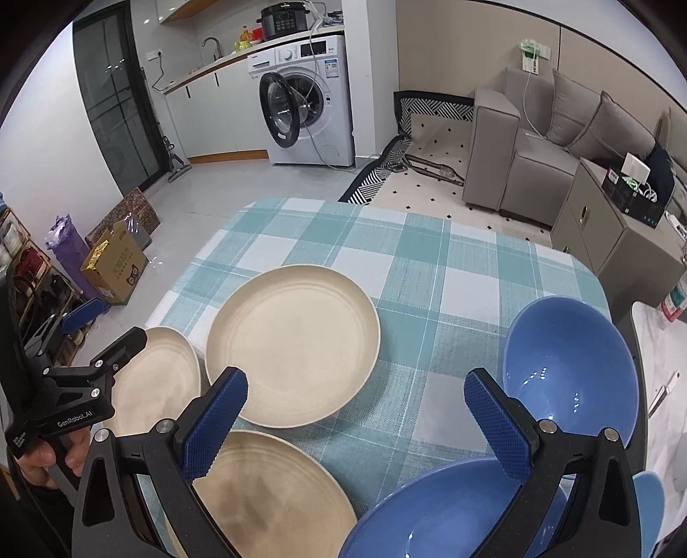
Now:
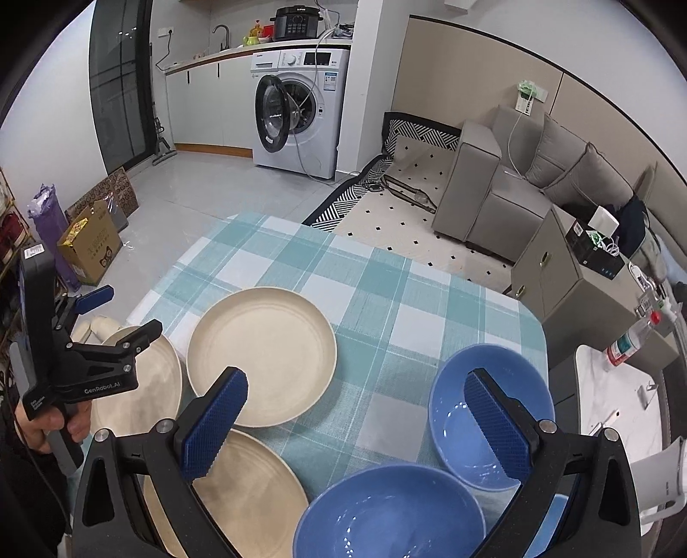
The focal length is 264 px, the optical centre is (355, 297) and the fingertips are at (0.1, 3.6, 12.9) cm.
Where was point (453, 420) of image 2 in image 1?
[529, 393]
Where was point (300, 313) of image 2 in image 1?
[332, 290]
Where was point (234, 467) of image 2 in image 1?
[265, 476]
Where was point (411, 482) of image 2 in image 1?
[480, 479]
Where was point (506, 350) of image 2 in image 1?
[577, 301]
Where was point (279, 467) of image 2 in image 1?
[317, 474]
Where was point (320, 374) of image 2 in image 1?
[362, 357]
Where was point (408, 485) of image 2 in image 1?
[477, 484]
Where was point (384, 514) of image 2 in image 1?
[451, 520]
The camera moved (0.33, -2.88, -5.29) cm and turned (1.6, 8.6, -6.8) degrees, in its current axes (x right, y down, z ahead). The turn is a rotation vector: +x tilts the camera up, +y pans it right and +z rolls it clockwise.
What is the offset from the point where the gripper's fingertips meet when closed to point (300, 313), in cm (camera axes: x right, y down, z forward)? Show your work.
Match in image 1: (332, 290)
Lens distortion: small
Without the rotation = (332, 290) rotated by (-1.6, -8.6, 6.8) degrees = (292, 292)
Shift in y = 292 - 313 = -21 px
Pixels from centre = 292 - 297 = -5 px
Depth = (focal length * move down - pixels from centre * move ahead) / shift = (264 * (-2.88) - (-5) * (-5.29)) / (-21) = (-760.32 - 26.45) / (-21) = -786.77 / (-21) = 37.5 cm
Right of the camera: about -8.0 cm
Down from the camera: about 2.3 cm
Offset = (right, down, depth) - fingertips = (-8.0, 2.3, 37.5) - (0.1, 3.6, 12.9) = (-8.1, -1.3, 24.6) cm
Between the fingers? no
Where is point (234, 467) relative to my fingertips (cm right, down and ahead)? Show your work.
Match in image 1: (265, 476)
Lens distortion: too large to triangulate
Depth: about 22.6 cm
Right of the camera: about -13.5 cm
Down from the camera: about 19.0 cm
Offset = (right, down, depth) - fingertips = (-13.5, 19.0, 22.6) - (0.1, 3.6, 12.9) = (-13.6, 15.4, 9.7) cm
Between the fingers? no
